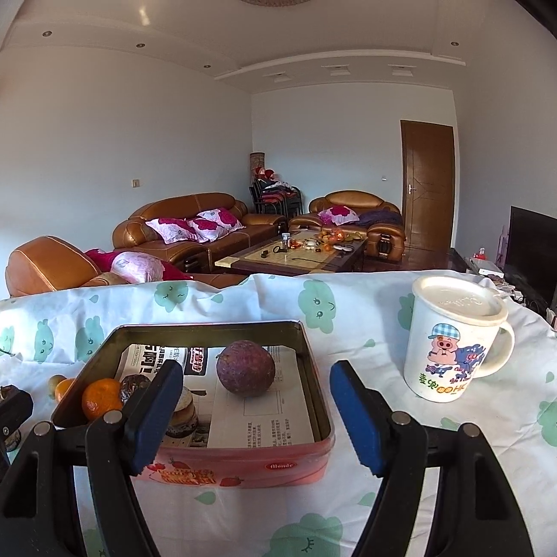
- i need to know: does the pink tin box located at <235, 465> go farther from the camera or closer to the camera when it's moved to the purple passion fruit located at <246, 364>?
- Farther
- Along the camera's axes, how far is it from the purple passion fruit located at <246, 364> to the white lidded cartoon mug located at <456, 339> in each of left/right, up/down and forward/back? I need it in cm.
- Right by 16 cm / up by 2 cm / back by 5 cm
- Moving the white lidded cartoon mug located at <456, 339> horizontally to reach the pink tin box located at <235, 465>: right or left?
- Left
